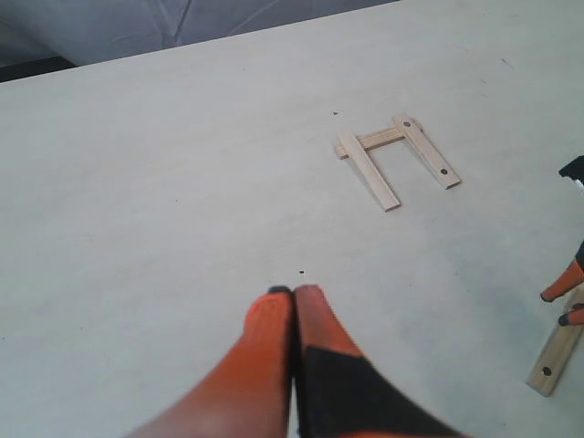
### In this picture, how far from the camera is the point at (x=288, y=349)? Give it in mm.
94mm

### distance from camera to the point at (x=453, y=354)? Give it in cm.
39cm

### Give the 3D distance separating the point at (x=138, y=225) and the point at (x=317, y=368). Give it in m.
0.42m

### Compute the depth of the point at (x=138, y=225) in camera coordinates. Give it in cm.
47cm

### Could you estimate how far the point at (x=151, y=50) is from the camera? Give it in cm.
81cm

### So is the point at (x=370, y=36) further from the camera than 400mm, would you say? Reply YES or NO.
YES

